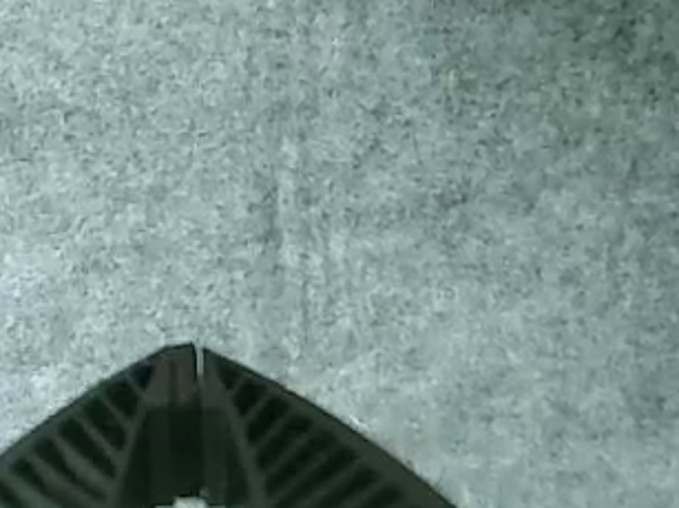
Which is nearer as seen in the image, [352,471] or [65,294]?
[352,471]

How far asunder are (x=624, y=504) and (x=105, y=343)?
12.7 cm

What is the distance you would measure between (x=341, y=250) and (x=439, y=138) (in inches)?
1.35

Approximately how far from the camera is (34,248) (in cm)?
24.1

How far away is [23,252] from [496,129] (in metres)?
0.12

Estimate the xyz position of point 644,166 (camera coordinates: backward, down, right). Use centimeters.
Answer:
(-22.8, -2.0, 6.7)

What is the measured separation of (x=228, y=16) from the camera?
0.23m

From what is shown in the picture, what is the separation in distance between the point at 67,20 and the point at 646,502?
0.17 meters

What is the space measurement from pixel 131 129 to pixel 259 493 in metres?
0.15

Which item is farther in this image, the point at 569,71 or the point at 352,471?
the point at 569,71

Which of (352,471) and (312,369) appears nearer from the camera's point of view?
(352,471)

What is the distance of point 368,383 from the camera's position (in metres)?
0.24

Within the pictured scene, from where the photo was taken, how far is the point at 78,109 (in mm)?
236

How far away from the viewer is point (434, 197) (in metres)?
0.23

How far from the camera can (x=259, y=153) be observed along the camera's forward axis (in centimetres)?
23.4

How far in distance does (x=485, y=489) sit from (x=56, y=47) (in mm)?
146

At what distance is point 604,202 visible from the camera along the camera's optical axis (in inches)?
9.04

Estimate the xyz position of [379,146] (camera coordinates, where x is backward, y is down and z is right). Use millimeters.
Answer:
(-231, -25, 9)

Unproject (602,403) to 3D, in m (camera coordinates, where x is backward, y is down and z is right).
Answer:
(-0.236, 0.034, 0.059)

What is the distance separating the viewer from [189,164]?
0.23 m

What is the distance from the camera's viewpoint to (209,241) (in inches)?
9.34
